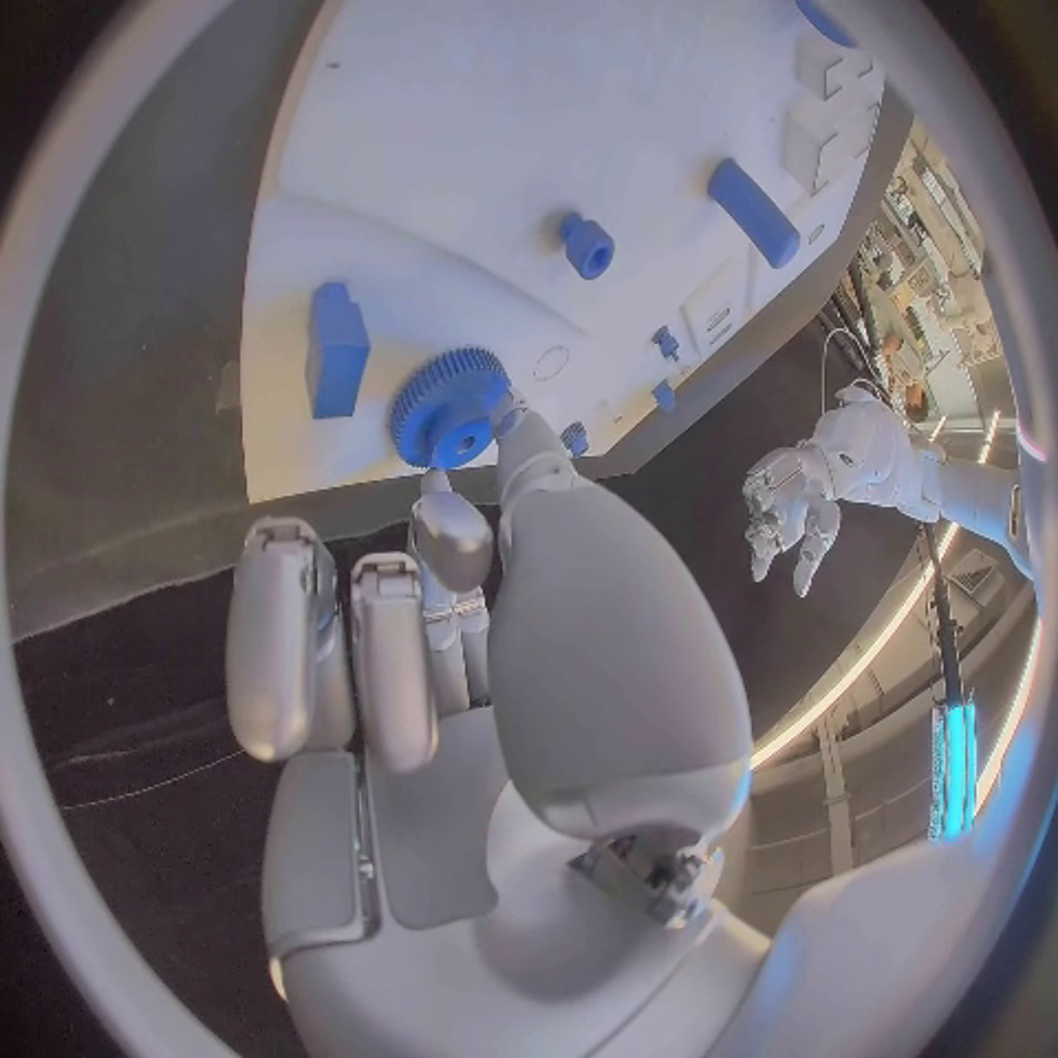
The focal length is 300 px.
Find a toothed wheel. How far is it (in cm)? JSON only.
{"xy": [450, 411], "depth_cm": 11.8}
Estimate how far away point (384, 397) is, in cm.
11.1
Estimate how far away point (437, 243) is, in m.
0.061
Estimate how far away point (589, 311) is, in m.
0.114
